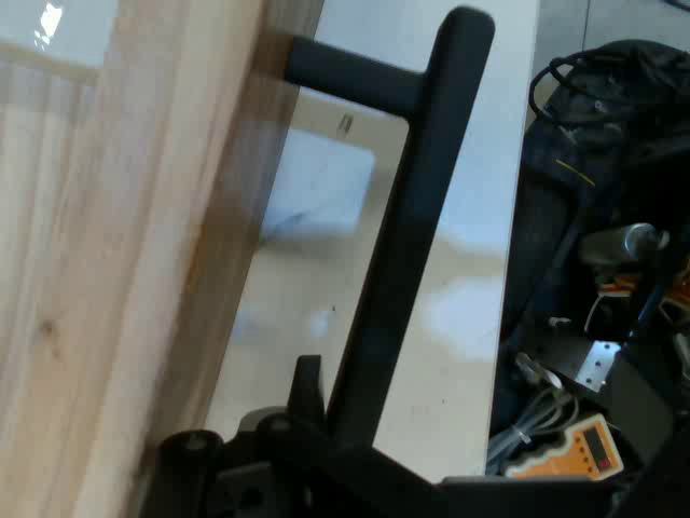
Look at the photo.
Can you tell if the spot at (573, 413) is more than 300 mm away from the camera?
Yes.
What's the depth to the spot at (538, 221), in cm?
65.6 cm.
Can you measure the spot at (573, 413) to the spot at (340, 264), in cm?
42.0 cm.
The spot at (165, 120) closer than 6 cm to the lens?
No.
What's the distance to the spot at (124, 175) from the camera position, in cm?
13.9 cm.
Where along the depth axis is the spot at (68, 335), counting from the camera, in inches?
5.6 in.
